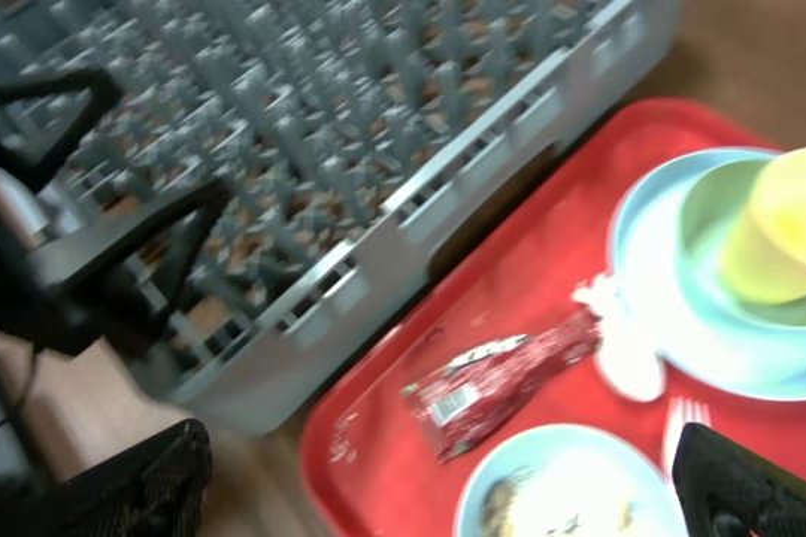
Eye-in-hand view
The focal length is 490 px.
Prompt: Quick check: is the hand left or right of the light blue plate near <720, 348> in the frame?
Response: Left

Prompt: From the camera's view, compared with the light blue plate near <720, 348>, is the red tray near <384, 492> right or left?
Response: Left

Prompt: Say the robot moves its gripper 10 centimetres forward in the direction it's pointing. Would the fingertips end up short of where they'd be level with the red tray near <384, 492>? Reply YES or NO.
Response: YES

